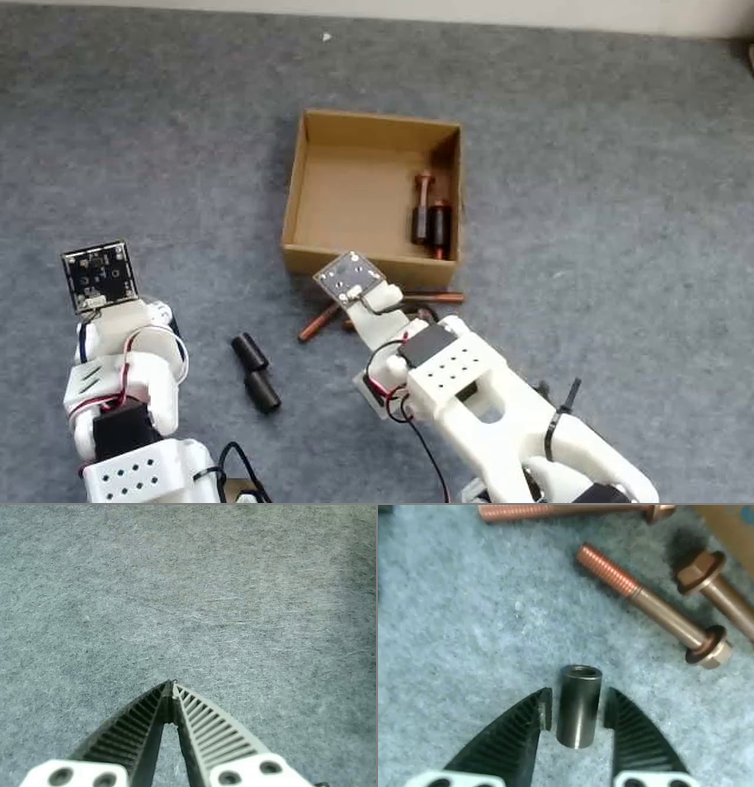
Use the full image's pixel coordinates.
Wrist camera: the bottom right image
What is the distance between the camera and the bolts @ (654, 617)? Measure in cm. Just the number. 11.0
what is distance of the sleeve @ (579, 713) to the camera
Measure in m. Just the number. 0.112
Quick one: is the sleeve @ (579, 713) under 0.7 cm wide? No.
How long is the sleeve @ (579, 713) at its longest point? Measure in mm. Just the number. 36
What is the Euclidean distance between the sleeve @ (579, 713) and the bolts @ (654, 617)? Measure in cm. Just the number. 5.1
